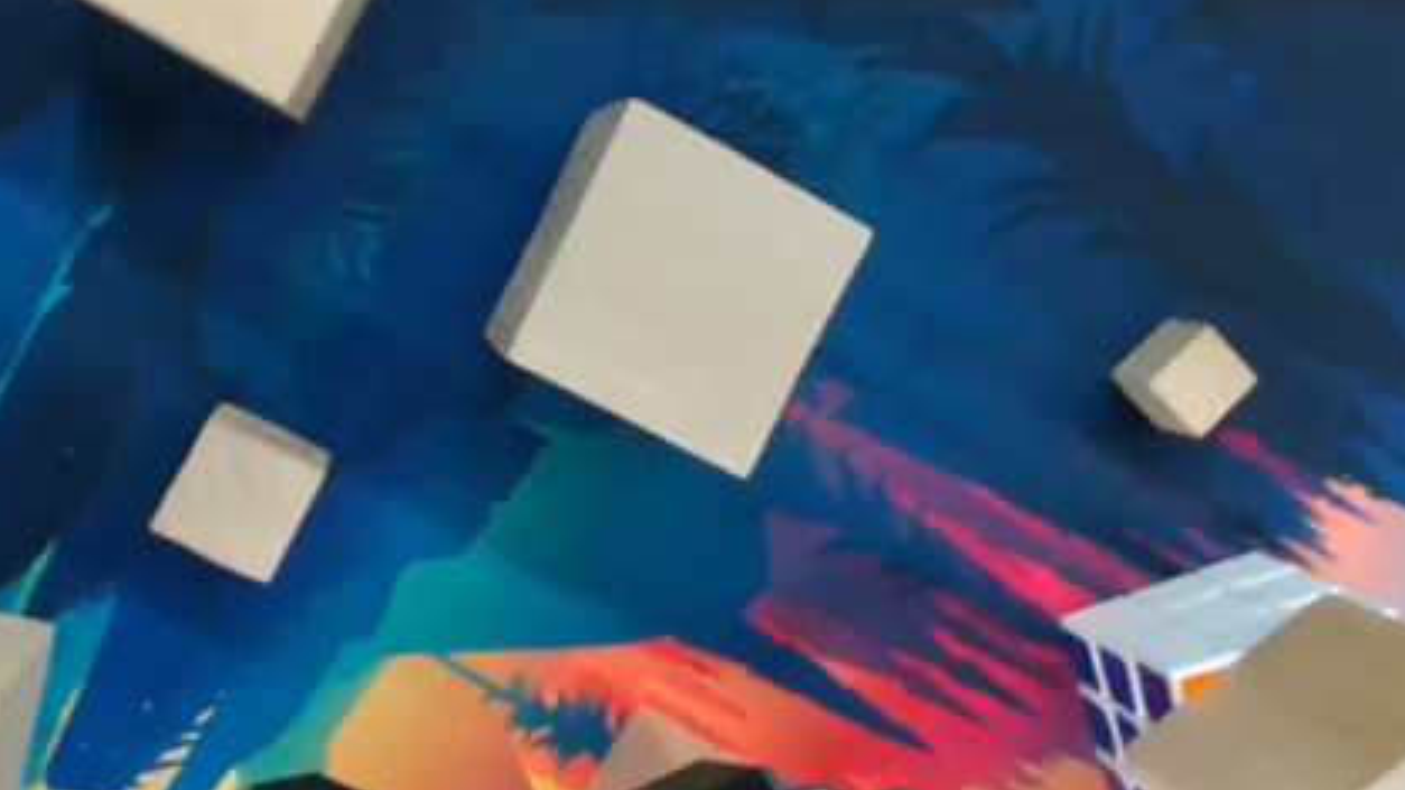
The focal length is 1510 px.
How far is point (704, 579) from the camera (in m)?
0.387
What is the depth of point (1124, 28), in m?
0.378
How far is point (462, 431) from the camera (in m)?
0.377
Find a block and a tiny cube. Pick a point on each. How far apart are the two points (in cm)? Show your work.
Block: at (687, 263), depth ≈ 31.5 cm
Tiny cube: at (247, 485), depth ≈ 34.4 cm
Gap in the image plane ≈ 10.8 cm
Depth gap = 34.4 - 31.5 = 2.9 cm
Distance = √(gap in the image plane² + depth gap²) = √(10.8² + 2.9²) = 11.2 cm
